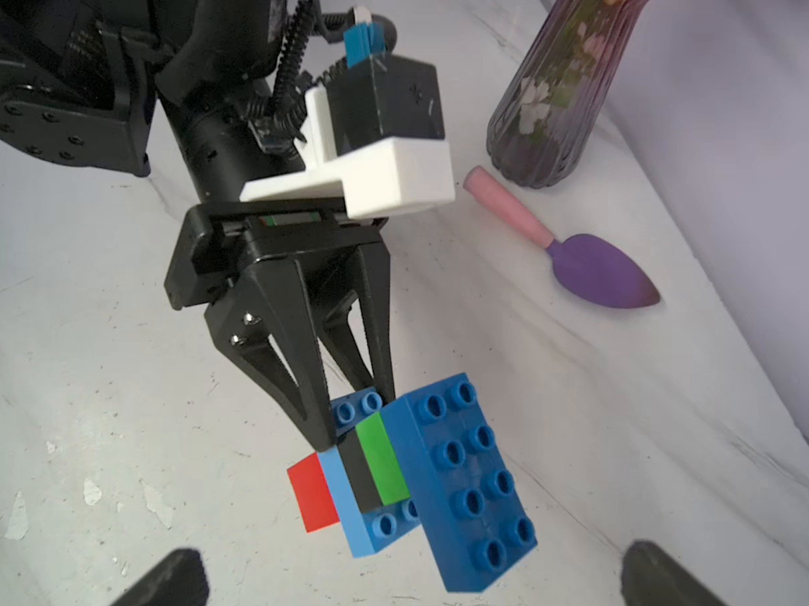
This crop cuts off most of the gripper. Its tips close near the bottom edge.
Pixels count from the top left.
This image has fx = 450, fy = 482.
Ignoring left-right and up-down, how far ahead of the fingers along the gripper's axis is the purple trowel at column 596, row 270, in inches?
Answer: 13.8 in
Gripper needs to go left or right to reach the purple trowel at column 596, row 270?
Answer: right
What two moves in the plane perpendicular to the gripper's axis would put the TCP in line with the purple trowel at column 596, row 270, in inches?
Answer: right by 7.1 in / down by 2.8 in
